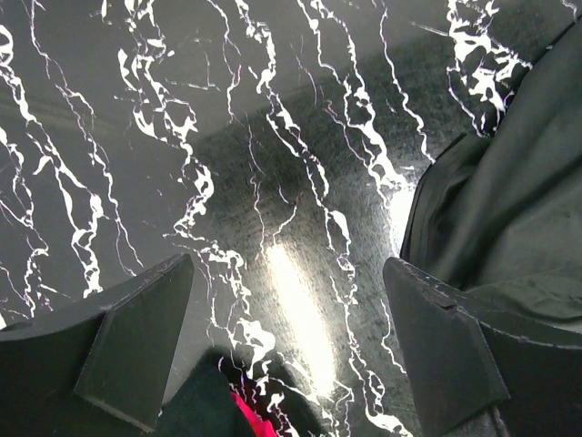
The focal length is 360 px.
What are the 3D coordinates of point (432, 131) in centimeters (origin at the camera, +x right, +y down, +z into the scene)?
(11.6, -7.5, 29.3)

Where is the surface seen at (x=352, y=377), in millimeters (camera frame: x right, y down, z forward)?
(55, 143, 324)

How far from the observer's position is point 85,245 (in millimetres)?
333

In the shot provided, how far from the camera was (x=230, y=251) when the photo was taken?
32.1cm

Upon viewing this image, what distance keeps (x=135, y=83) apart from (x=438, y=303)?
31.5cm

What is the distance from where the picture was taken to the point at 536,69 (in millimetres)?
277

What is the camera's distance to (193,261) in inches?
12.80

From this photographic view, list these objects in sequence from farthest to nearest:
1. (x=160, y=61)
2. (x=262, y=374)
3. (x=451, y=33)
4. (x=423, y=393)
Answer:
(x=262, y=374) → (x=160, y=61) → (x=451, y=33) → (x=423, y=393)

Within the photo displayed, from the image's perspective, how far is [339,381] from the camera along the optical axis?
326 mm

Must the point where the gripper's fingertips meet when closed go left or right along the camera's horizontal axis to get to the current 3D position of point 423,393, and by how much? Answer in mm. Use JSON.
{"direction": "right", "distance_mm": 41}

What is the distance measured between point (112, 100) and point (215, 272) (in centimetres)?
18.0

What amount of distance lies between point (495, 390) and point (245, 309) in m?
0.274

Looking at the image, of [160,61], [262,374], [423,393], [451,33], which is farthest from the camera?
[262,374]

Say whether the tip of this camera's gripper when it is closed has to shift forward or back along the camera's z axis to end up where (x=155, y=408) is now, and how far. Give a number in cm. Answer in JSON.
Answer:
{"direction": "back", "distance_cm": 3.7}

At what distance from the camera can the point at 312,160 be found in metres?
0.305

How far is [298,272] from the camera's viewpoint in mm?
317

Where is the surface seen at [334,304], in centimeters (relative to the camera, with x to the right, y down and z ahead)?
(3.7, 7.4, 31.8)

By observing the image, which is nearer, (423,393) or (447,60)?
(423,393)

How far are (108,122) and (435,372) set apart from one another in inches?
12.94

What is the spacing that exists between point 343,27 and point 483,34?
0.112 metres

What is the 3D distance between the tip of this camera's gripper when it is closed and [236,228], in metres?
0.176

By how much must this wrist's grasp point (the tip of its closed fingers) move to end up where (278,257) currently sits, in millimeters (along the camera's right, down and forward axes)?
(-10, 12, 168)

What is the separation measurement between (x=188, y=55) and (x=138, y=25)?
0.052 m

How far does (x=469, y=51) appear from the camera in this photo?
0.283 metres

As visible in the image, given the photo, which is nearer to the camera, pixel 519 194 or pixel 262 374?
pixel 519 194

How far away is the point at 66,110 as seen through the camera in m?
0.320
